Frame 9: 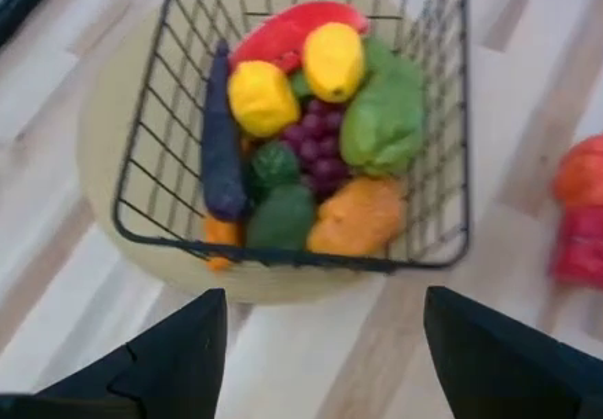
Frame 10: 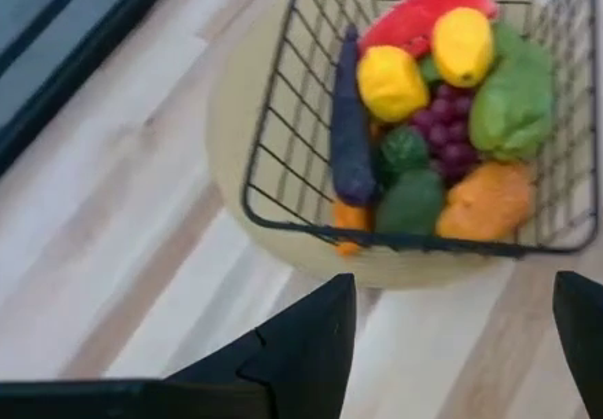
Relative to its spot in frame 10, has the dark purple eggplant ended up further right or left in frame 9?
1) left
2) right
1
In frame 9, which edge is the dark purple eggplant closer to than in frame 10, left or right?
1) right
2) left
2
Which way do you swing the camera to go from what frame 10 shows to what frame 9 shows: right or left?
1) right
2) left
1
